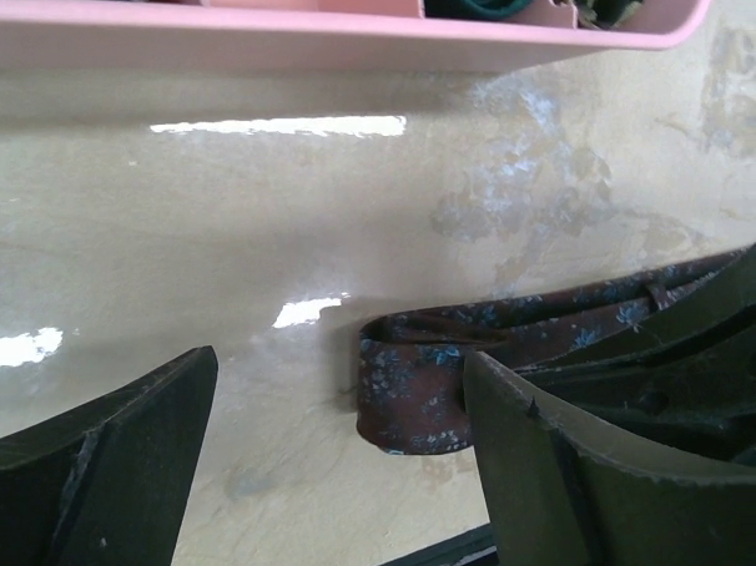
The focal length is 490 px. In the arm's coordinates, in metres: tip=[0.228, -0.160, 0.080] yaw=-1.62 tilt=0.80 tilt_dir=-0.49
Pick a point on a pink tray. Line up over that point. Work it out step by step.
Pink tray: at (233, 23)
Going straight down, the gripper lands at: (276, 313)
Error right in the image ≈ -0.031 m
Error up in the image ≈ 0.088 m
Image right, in the arm's axes = (cos(yaw), sin(yaw)) = (cos(-1.62), sin(-1.62)) = (-0.049, -0.999)
Image up, in the arm's axes = (-sin(yaw), cos(yaw)) = (0.999, -0.049)
Move = error right * image right + error up * image up = -0.031 * (-0.049, -0.999) + 0.088 * (0.999, -0.049) = (0.089, 0.027) m
Target = tip + move = (0.228, -0.160) + (0.089, 0.027) = (0.317, -0.133) m
Length of the move = sqrt(0.089^2 + 0.027^2) = 0.093 m
Lined up already (within 0.02 m)? 0.093 >= 0.02, so no
